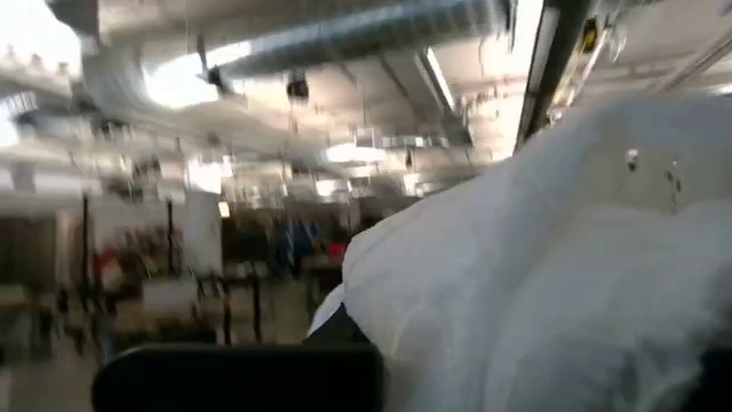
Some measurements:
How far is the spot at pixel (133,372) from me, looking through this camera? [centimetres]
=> 3.5 cm.
